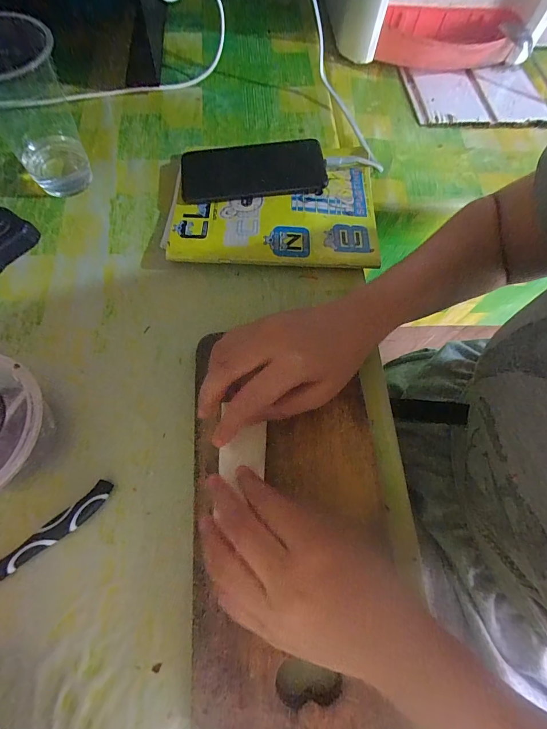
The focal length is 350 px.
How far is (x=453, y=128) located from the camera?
0.493 metres

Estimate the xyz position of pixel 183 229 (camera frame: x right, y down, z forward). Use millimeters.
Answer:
(-91, -136, 351)

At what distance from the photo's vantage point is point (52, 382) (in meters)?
0.297

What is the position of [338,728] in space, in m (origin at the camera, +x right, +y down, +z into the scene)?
(0.038, 0.214, 0.206)

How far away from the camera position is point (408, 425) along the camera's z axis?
412 millimetres

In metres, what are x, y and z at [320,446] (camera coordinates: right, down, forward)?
(0.036, 0.063, 0.269)

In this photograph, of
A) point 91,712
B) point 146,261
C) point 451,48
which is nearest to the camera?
point 91,712

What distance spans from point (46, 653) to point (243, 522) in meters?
0.169

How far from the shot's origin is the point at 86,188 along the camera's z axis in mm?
384

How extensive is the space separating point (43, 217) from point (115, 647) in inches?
15.38

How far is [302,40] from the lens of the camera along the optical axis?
1.717 feet

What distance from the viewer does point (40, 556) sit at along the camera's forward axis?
244mm

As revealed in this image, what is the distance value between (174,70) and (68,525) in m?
0.569

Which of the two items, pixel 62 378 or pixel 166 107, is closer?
pixel 62 378

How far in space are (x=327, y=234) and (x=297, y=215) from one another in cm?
3.8

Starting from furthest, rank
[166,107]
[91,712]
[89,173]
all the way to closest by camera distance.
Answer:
1. [166,107]
2. [89,173]
3. [91,712]

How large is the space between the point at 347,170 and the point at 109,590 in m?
0.446

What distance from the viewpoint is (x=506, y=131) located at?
0.498 meters

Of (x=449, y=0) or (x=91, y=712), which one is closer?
(x=91, y=712)

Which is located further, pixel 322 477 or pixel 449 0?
pixel 449 0

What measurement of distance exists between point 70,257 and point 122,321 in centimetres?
9.5

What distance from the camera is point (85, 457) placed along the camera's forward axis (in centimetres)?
27.4

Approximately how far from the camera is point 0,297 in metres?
0.327
